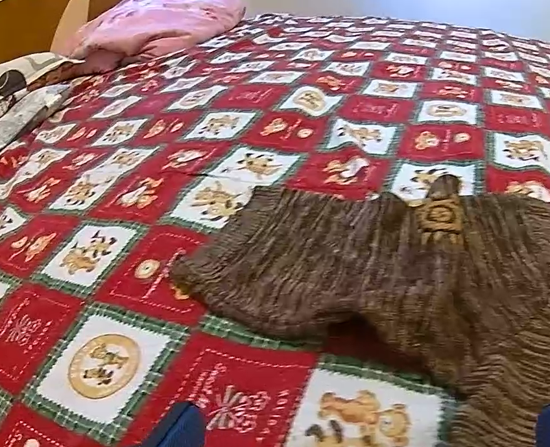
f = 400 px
Guess how far the surface at (134,265) is from the lens. [centimeters]
31.7 cm
How far is the quilt at (249,115) to the brown shirt at (528,310), in centimeters?
44.6 cm
Could you tell me how far apart the surface at (65,320) and the surface at (338,274) really are, in centimeters?
21.4 cm
Which is farther out, the quilt at (249,115) or the brown shirt at (528,310)?
The quilt
What's the camera's distance to the surface at (253,406), in centimeters?
20.3 cm
Determine the additional camera distance of the surface at (251,193) over the surface at (65,320). [centimeters]
10.8 cm
How far would I have to move to get from the surface at (253,406) to the surface at (168,92) in a straight line, in centimeters?
65.1 cm
Give me the direct distance from the surface at (326,1) to the surface at (134,265). [centimeters]
222.6 cm
